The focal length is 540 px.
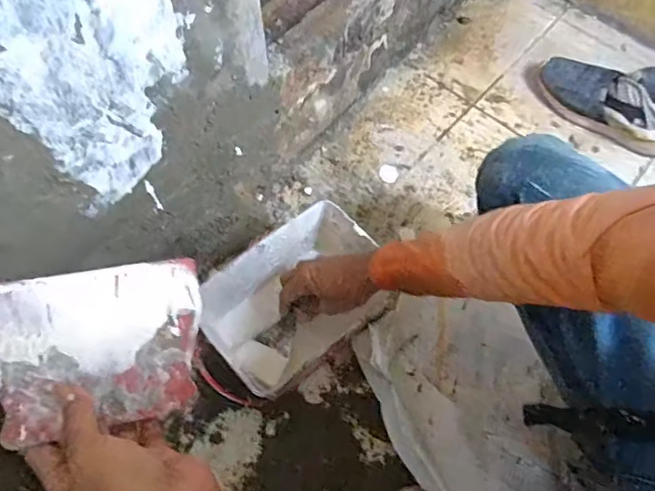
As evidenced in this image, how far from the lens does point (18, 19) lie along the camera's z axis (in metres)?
0.422

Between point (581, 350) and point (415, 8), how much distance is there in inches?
26.40

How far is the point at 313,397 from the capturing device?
0.753 meters

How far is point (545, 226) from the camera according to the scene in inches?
17.67

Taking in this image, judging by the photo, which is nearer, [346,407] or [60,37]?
[60,37]

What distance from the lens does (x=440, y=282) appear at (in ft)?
1.846

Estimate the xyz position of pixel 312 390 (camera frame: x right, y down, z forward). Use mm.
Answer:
(-22, 204, 755)

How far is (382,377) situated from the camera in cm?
70.7

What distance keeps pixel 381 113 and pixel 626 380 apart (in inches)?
24.93

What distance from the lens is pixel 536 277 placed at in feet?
1.501

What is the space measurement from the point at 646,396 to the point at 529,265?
15.1 cm

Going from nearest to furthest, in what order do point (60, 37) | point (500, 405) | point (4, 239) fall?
1. point (60, 37)
2. point (4, 239)
3. point (500, 405)

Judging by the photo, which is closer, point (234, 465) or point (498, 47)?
point (234, 465)

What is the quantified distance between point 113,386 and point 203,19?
1.265ft

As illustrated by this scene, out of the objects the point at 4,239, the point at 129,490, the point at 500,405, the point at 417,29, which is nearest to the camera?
the point at 129,490

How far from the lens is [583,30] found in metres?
1.065

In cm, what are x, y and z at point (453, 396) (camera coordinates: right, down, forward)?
(17.2, 20.6, 73.1)

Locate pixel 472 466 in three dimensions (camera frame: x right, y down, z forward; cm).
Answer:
(18.1, 27.7, 67.1)

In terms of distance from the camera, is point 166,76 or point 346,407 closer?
point 166,76

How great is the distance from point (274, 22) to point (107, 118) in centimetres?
38.1

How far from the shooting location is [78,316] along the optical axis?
440 mm

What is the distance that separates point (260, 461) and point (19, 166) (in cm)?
46.4

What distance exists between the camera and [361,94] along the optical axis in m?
0.975
